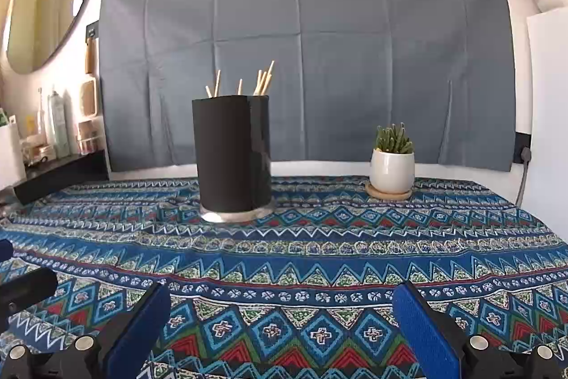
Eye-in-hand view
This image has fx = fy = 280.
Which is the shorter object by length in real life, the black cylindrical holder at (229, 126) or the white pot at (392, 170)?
white pot
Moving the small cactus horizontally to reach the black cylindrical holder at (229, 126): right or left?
left
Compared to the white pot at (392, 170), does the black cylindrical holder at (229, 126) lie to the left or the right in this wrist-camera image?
left
